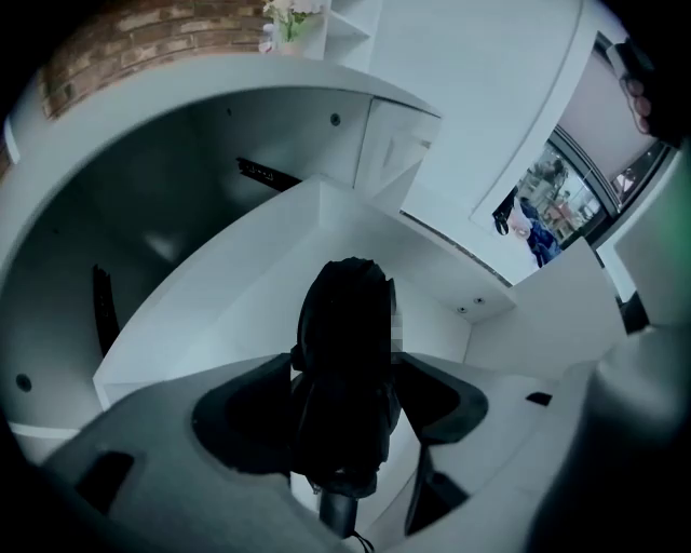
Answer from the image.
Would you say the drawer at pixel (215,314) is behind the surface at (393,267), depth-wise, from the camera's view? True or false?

False

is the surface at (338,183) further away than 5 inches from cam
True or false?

True

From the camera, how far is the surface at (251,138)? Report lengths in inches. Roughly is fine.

9 inches

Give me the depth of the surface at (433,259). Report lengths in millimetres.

184 millimetres

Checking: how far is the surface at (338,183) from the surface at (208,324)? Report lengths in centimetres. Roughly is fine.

24 centimetres

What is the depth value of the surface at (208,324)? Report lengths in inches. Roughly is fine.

6 inches

